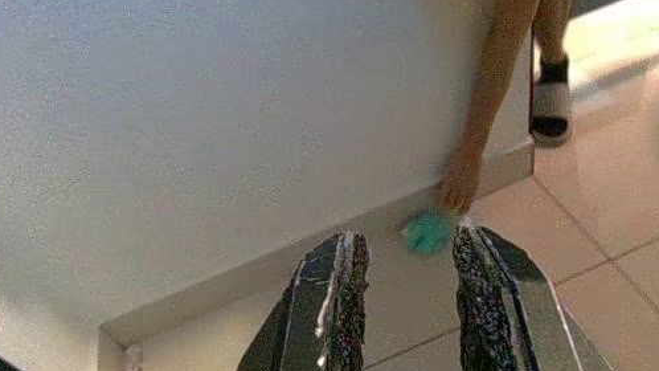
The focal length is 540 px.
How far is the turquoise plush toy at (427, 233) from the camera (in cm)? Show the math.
Real size: about 9.6 cm
Edge pixels: (409, 249), (449, 215)
Apparent size = sqrt((449 - 409)^2 + (249 - 215)^2) = 52 px
Depth = focal length * real size / apparent size = 540 * 9.6 / 52 = 99.7 cm
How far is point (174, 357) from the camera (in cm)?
98.2
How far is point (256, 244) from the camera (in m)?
0.924
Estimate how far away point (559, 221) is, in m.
1.046
